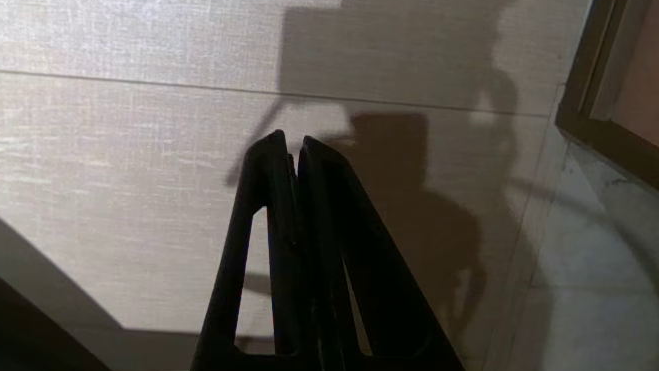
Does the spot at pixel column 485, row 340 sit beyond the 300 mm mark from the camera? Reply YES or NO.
YES.
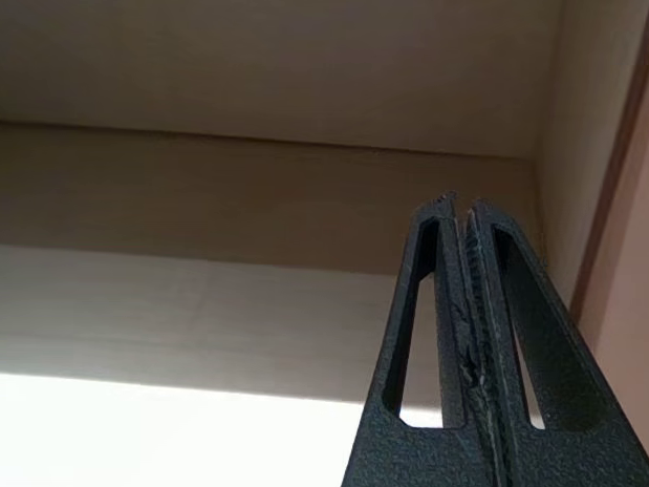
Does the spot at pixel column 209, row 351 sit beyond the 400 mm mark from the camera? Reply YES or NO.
YES.
